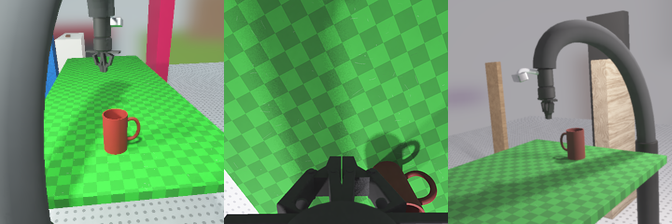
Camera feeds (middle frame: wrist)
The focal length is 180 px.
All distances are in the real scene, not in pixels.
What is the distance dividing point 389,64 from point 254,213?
1629 mm

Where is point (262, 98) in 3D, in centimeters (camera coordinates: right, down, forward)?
(-12.7, -2.4, 31.3)

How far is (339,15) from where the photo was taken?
0.894ft

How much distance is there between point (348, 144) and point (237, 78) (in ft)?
0.740

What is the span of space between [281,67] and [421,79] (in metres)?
0.237

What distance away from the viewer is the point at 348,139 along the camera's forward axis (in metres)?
0.330

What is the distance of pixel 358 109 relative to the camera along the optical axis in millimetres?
313

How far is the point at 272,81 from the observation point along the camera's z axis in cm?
30.5

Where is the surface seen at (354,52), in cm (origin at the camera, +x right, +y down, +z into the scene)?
(3.0, -9.7, 28.7)

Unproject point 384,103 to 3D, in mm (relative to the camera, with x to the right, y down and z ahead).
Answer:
(87, -15, 308)

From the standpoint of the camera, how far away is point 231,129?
1.089ft

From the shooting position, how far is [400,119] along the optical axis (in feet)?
1.034

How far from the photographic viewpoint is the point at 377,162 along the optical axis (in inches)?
13.41

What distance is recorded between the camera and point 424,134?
1.054 feet

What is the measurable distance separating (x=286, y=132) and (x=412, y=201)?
234 mm

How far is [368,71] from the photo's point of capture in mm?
294
